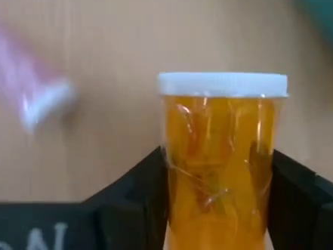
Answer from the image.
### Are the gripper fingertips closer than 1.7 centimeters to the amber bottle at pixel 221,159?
Nope.

